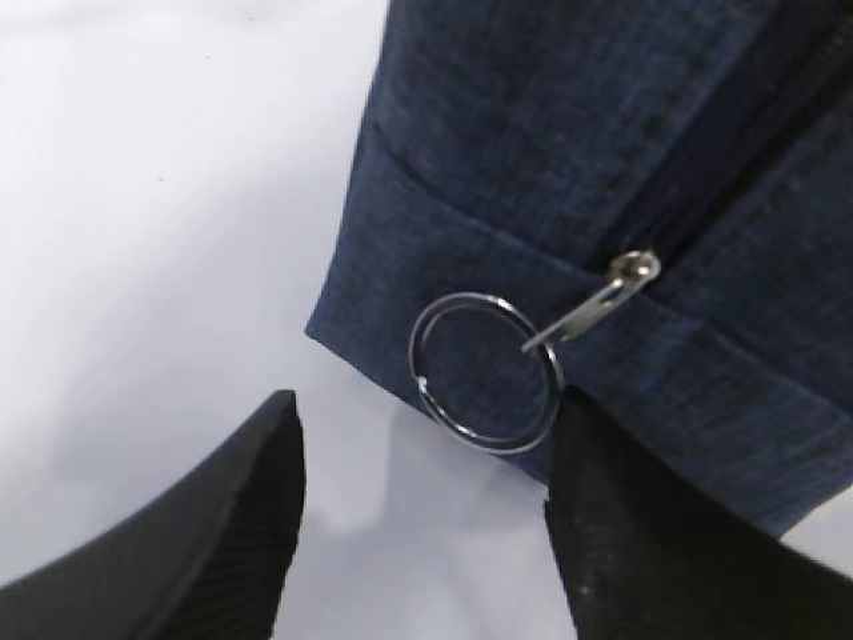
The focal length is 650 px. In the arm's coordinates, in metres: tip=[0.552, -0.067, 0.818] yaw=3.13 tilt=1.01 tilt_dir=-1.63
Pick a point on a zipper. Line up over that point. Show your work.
Zipper: at (795, 67)
Where the gripper would land: (403, 526)
Gap right in the image ≈ 0.038 m
Gap up in the image ≈ 0.017 m
Image right, in the arm's axes = (cos(yaw), sin(yaw)) = (cos(3.13), sin(3.13)) = (-1.000, 0.012)
Image up, in the arm's axes = (-sin(yaw), cos(yaw)) = (-0.012, -1.000)
Move = gap right × image right + gap up × image up = 0.038 × (-1.000, 0.012) + 0.017 × (-0.012, -1.000) = (-0.038, -0.017) m
New position = tip + move = (0.552, -0.067) + (-0.038, -0.017) = (0.514, -0.084) m
Length of the move = √((-0.038)² + (-0.017)²) = 0.042 m
Already lined up (within 0.02 m)? 0.042 ≥ 0.02, so no
